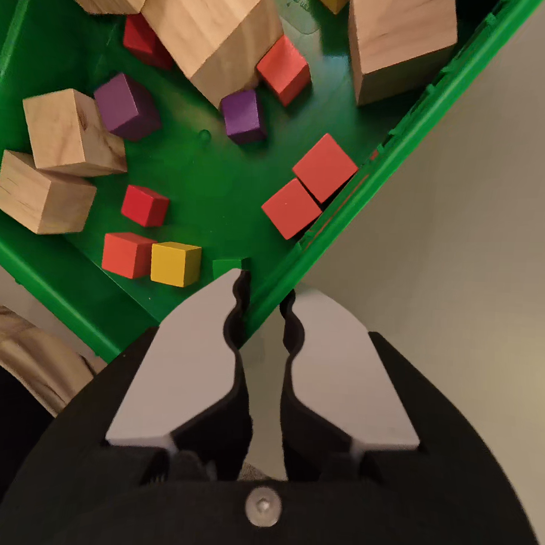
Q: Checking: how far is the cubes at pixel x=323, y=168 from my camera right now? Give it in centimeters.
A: 15.8cm
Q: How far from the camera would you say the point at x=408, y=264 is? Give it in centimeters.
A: 19.2cm
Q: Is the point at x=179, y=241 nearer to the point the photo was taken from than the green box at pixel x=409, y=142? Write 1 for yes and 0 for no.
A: 0
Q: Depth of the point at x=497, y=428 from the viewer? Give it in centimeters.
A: 19.3cm
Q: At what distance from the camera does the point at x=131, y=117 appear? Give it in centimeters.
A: 18.0cm
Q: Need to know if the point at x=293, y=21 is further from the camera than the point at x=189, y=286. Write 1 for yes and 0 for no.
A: 0
